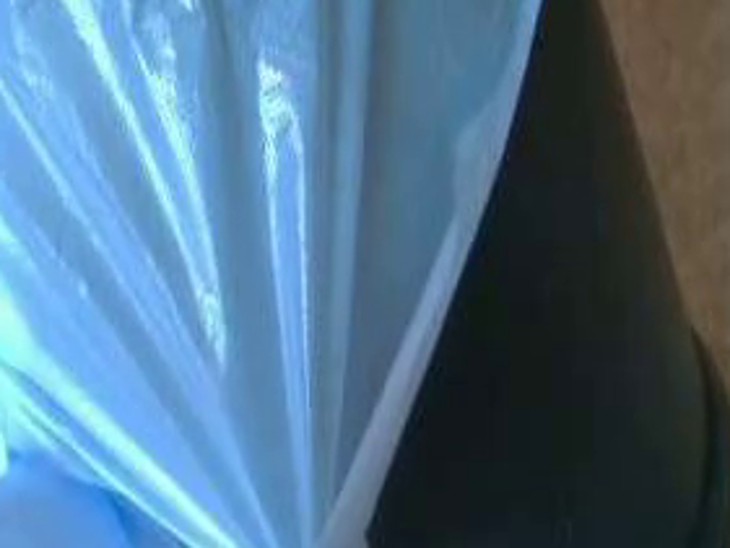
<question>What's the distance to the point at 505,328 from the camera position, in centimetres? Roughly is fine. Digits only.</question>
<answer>24</answer>
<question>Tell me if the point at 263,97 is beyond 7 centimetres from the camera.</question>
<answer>Yes</answer>
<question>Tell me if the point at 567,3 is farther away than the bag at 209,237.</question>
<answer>Yes</answer>
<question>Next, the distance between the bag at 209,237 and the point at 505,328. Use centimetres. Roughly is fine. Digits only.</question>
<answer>10</answer>
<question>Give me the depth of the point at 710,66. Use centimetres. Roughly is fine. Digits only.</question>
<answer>49</answer>
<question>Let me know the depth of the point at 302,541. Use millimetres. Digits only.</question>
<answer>178</answer>
